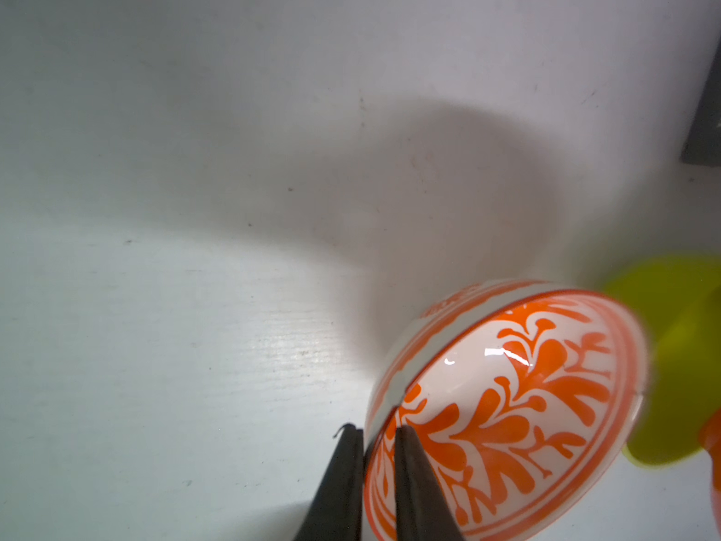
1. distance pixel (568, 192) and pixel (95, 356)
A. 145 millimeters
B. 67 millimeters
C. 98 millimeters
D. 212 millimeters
D. 212 millimeters
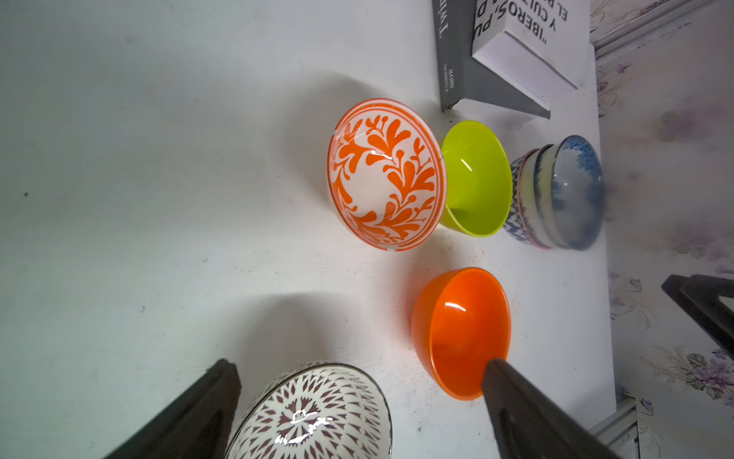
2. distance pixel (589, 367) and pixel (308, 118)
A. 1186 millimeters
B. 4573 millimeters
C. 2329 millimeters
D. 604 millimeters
D. 604 millimeters
